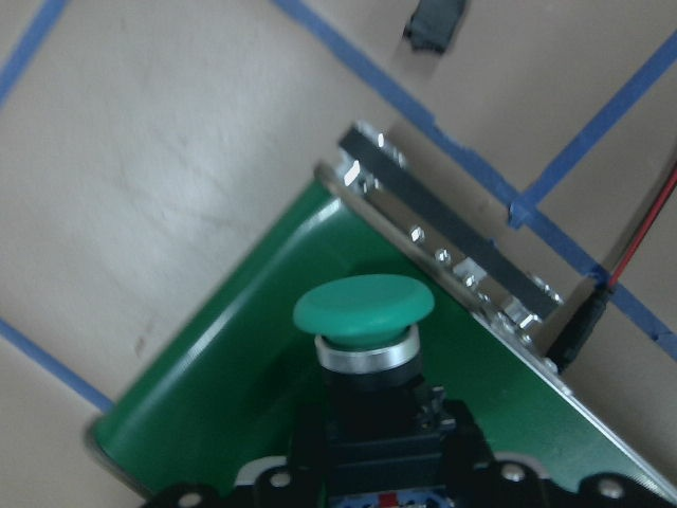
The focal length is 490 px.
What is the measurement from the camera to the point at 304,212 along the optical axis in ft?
0.589

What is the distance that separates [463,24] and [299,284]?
0.482 feet

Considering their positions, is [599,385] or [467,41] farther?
[599,385]

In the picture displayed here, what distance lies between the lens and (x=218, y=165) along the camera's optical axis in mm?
252

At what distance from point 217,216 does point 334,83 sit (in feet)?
0.297

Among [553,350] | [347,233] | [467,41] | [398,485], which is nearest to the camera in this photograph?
[398,485]

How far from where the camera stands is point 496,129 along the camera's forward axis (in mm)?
240

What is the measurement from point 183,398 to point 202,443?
2.1 centimetres

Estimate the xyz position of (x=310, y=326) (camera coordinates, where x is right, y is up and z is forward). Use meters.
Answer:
(-0.009, -0.021, 0.147)

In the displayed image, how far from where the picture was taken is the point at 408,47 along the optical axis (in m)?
0.233

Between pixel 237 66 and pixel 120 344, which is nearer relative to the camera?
pixel 237 66

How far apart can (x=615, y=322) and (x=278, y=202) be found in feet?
0.617

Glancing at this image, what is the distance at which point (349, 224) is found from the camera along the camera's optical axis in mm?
178

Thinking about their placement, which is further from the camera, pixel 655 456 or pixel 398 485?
pixel 655 456

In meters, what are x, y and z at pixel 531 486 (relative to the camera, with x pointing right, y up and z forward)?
(0.042, -0.051, 0.107)

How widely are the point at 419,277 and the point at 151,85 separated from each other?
166 millimetres

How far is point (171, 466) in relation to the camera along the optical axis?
20.3 centimetres

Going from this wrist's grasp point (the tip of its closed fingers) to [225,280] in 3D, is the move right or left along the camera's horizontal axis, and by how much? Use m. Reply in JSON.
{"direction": "left", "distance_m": 0.058}

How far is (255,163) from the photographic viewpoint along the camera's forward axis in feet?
0.821

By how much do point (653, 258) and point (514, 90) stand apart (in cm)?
11.2

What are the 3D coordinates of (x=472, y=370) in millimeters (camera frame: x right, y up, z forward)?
(50, -44, 188)

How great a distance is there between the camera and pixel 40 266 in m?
0.270

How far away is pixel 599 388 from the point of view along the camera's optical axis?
10.59 inches

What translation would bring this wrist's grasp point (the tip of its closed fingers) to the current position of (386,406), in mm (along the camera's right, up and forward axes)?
(0, 15, -21)

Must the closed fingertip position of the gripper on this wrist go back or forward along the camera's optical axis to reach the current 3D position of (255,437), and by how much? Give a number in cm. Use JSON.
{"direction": "forward", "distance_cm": 3.8}

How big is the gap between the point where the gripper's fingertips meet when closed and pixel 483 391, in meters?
0.052

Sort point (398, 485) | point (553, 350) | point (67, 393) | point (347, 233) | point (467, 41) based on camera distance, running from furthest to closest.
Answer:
point (67, 393)
point (553, 350)
point (467, 41)
point (347, 233)
point (398, 485)
